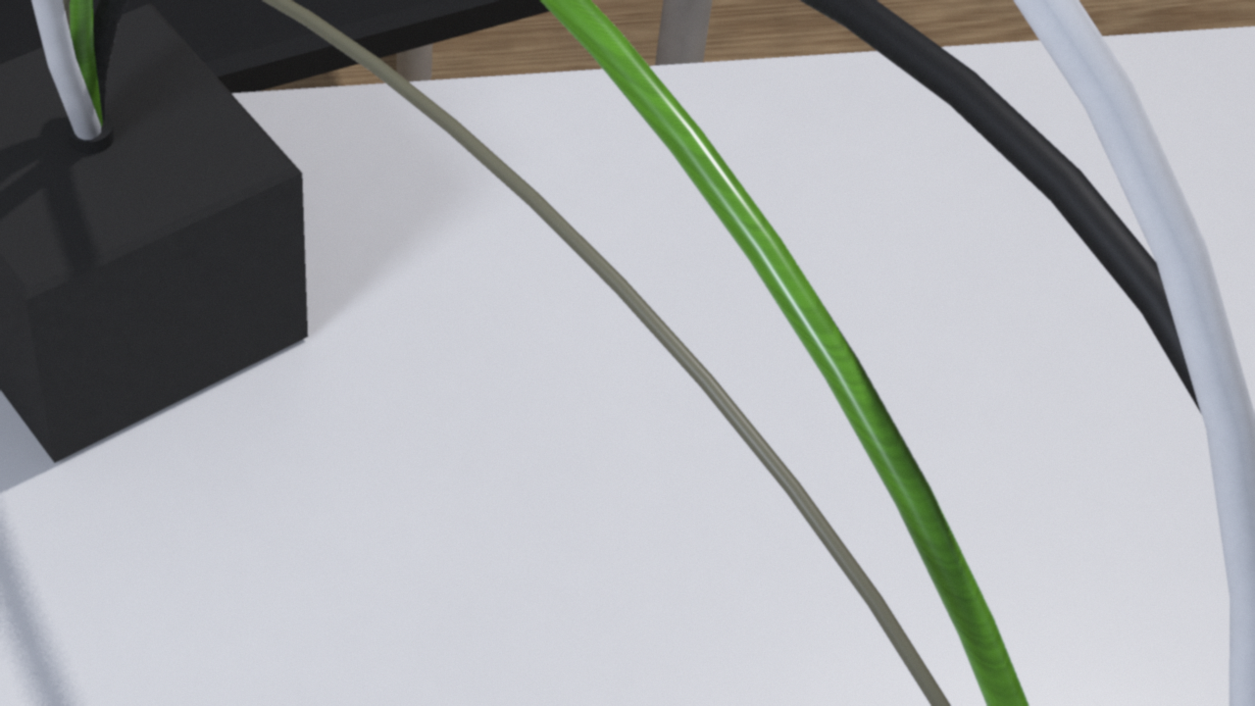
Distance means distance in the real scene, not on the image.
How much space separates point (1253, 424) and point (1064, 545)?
0.366m

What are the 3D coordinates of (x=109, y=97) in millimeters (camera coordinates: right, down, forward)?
(-154, -76, 684)

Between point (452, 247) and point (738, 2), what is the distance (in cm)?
118.8

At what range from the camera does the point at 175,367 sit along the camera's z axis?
2.291ft

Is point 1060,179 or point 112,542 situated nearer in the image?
point 1060,179

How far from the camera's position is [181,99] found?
2.252 feet

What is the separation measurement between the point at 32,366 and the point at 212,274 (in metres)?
0.058

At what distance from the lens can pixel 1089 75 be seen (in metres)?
0.328

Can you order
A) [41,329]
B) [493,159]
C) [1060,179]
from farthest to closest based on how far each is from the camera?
1. [41,329]
2. [493,159]
3. [1060,179]

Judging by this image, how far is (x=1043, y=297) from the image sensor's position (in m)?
0.772

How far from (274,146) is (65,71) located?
73 millimetres

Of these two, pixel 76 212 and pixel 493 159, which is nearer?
pixel 493 159

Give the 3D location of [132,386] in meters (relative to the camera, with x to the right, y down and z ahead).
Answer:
(-0.149, 0.010, 0.691)

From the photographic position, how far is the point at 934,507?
1.414 feet

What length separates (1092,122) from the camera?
13.09 inches

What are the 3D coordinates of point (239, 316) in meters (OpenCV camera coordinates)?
(-0.118, -0.011, 0.702)

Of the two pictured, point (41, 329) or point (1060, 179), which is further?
point (41, 329)

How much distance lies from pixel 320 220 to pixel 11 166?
5.05 inches

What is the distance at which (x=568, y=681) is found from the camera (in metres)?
0.661

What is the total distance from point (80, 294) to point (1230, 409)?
0.391 m

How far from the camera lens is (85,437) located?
2.275 ft

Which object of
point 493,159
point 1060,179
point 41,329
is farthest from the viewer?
point 41,329

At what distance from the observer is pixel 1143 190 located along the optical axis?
33.2 cm
